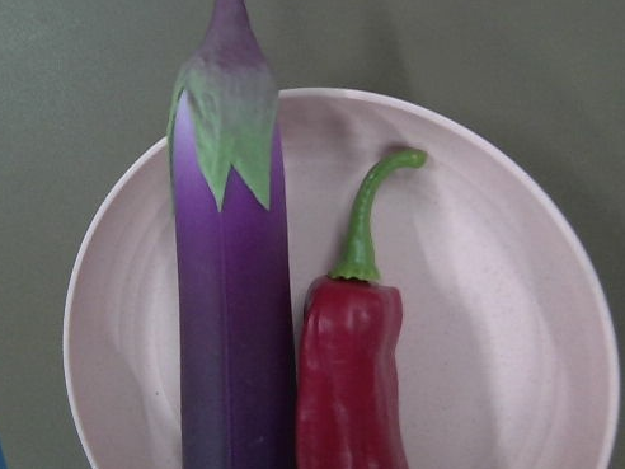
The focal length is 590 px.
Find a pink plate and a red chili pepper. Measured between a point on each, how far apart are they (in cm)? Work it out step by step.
Pink plate: pixel (492, 312), depth ≈ 22.5 cm
Red chili pepper: pixel (351, 388), depth ≈ 20.0 cm
Difference across the image ≈ 6.0 cm
Depth difference = 22.5 - 20.0 = 2.5 cm
Straight-line distance = √(difference across the image² + depth difference²) = √(6.0² + 2.5²) = 6.5 cm
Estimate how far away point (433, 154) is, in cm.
22.4
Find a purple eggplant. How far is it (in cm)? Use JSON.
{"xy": [222, 312], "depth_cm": 19.2}
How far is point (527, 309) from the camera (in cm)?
22.0
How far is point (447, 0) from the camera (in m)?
0.235
